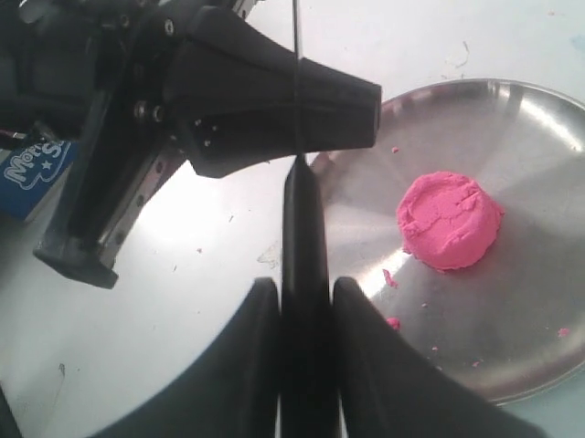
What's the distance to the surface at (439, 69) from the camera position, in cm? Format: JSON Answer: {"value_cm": 44.5}
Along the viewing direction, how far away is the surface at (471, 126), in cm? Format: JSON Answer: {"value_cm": 38.3}
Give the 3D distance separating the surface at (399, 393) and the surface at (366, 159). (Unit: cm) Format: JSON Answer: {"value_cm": 36.1}
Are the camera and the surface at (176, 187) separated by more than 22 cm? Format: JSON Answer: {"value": true}
